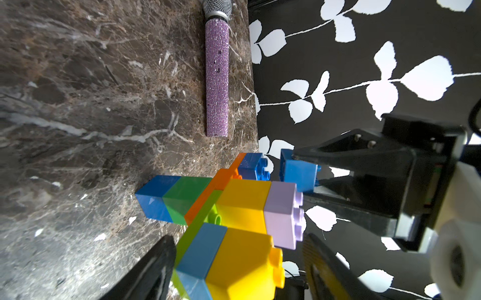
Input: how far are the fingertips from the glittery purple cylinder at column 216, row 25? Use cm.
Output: 30 cm
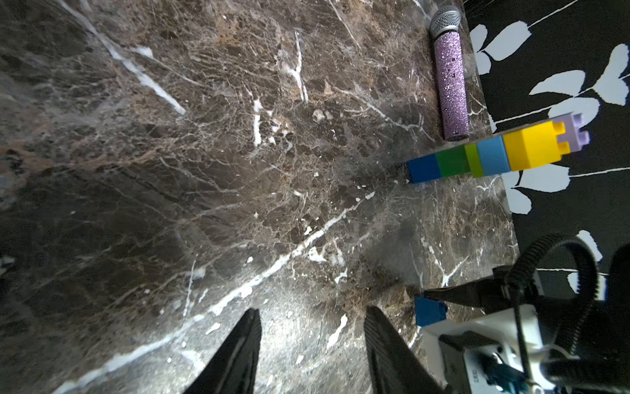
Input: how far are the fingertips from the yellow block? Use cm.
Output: 22 cm
